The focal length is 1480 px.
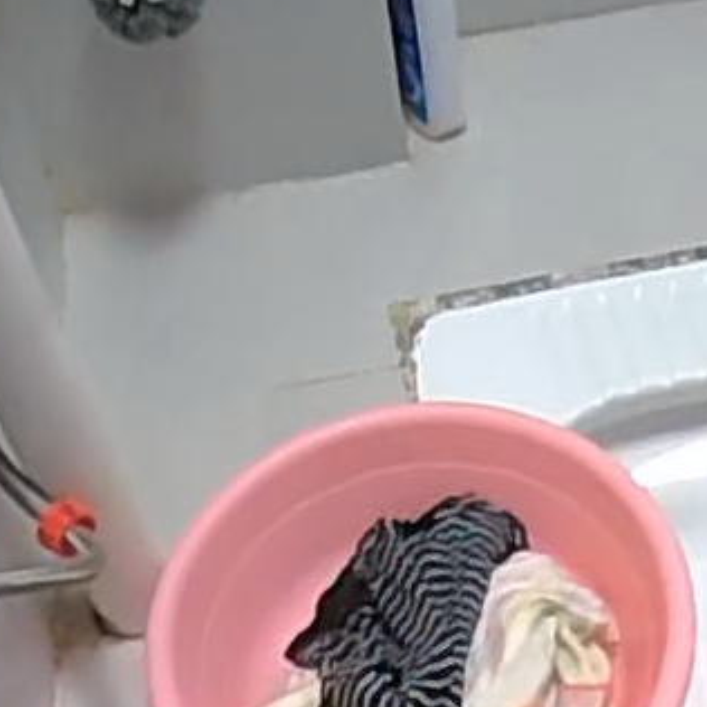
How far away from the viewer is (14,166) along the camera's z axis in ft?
3.68

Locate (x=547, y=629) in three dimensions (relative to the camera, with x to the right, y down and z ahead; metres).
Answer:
(0.108, 0.155, 0.815)

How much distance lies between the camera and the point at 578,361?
1.04 m

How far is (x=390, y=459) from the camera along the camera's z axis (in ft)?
3.00

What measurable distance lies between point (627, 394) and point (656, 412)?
31 millimetres

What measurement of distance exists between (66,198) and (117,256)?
68 mm

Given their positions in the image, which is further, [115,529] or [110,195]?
[110,195]

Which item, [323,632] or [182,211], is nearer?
[323,632]

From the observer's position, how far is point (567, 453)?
89.4 cm

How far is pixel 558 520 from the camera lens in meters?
0.91

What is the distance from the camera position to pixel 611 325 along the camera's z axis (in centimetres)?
106.7

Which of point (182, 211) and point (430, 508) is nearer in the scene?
point (430, 508)

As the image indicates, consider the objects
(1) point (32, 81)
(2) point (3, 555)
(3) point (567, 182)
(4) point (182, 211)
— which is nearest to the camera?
(2) point (3, 555)

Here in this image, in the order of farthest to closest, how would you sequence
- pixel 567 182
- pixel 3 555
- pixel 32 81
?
pixel 567 182 → pixel 32 81 → pixel 3 555

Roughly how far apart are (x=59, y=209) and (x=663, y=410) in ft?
1.57

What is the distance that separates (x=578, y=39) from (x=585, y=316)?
0.33 metres

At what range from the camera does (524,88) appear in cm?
122.9

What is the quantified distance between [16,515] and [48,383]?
0.243ft

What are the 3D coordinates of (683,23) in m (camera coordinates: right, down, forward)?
(0.290, -0.290, 1.291)

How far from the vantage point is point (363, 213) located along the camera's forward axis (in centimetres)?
123.2

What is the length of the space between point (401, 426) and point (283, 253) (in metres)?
0.36

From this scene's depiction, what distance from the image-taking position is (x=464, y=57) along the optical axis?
117.4 cm

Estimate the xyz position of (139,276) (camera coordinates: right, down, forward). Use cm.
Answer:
(-16.9, -6.1, 121.0)
